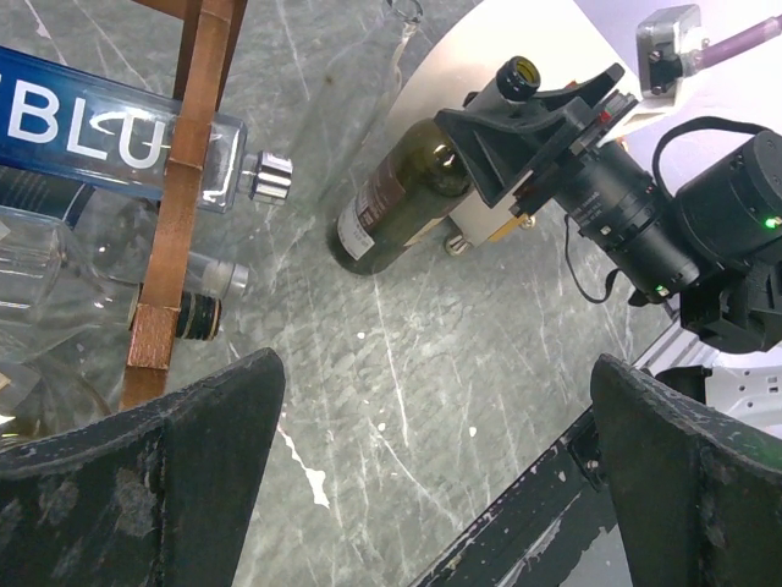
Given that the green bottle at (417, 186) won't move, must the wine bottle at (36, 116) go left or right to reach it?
Right
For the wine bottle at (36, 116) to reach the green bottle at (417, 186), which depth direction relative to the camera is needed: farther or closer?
Farther
